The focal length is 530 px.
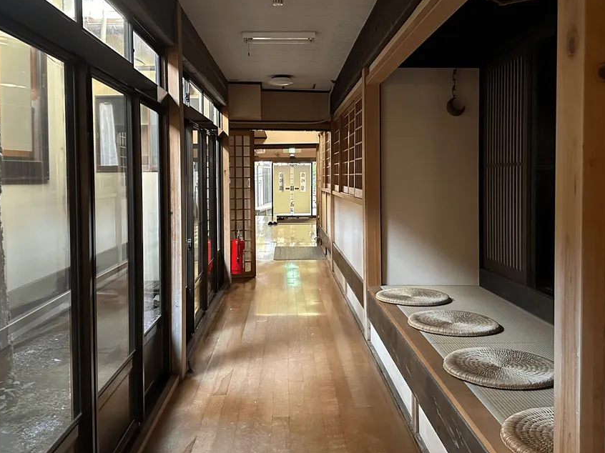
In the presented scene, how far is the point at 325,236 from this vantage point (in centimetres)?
996

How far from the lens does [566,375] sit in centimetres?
112

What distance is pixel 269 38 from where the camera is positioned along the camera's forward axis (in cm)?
431

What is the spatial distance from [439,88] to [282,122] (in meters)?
3.26

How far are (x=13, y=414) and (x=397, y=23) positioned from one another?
2.48m

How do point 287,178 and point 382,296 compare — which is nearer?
point 382,296

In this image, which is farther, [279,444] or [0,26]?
[279,444]

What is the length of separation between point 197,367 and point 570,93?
351cm

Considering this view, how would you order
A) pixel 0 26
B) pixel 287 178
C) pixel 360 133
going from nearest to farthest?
pixel 0 26 < pixel 360 133 < pixel 287 178

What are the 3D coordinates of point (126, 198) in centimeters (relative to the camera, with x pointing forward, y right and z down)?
(280, -92, -15)

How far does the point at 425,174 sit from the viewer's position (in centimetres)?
425

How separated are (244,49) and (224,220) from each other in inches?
103

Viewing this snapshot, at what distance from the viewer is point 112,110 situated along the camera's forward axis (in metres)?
2.54

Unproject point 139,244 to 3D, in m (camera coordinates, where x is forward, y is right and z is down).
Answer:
(2.89, -0.88, 0.09)

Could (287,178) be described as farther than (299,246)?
Yes

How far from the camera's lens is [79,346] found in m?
2.14

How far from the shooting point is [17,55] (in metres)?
1.62

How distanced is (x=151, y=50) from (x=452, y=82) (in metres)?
2.30

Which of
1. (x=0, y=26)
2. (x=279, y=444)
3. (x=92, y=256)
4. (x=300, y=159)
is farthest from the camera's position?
(x=300, y=159)

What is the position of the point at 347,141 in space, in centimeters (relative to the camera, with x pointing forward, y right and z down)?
(585, 49, -95)

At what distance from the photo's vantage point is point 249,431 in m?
3.01

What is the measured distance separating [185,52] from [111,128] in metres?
1.51

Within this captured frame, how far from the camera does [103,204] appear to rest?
2.47 metres
